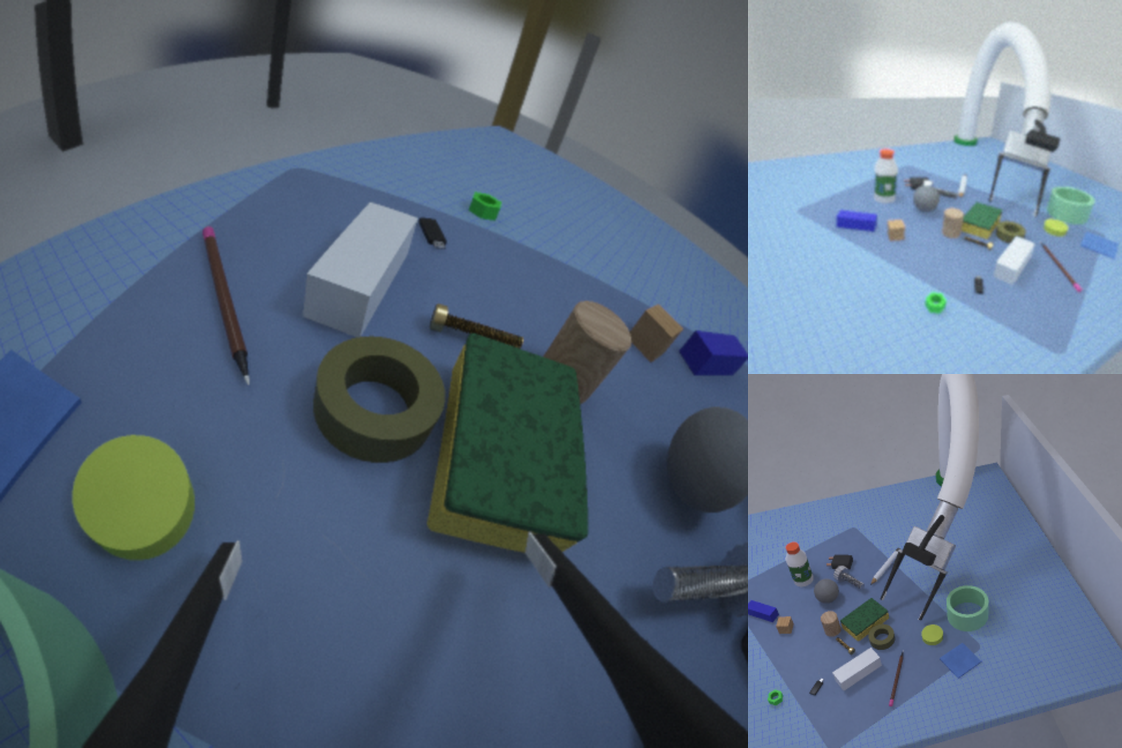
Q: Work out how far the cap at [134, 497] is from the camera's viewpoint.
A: about 13 cm
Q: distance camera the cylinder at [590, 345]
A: about 19 cm
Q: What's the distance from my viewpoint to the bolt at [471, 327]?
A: about 23 cm
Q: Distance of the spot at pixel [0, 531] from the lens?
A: about 12 cm
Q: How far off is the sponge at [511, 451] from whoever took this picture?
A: about 16 cm
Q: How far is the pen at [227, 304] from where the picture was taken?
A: about 21 cm
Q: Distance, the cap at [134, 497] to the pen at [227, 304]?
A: about 11 cm
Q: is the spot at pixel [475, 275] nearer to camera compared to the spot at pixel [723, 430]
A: no
